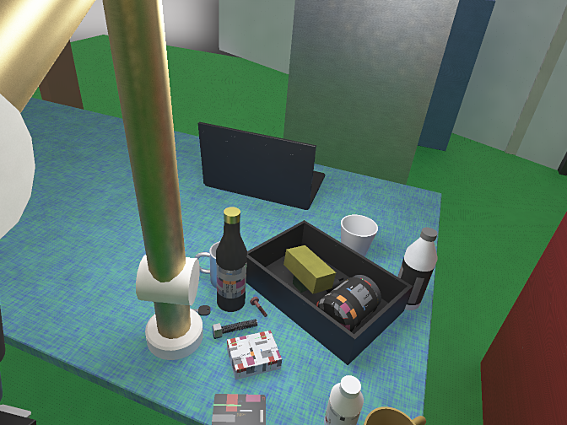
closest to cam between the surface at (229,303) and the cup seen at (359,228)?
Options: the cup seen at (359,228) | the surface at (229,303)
the surface at (229,303)
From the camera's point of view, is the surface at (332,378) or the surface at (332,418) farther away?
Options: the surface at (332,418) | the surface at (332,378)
the surface at (332,378)
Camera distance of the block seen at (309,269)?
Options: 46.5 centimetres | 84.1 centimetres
84.1 centimetres
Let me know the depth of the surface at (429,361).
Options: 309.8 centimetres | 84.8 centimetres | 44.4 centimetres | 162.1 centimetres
162.1 centimetres
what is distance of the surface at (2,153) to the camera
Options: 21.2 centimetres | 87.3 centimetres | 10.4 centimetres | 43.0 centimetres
21.2 centimetres
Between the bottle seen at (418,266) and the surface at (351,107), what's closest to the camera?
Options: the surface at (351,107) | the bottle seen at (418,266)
the bottle seen at (418,266)
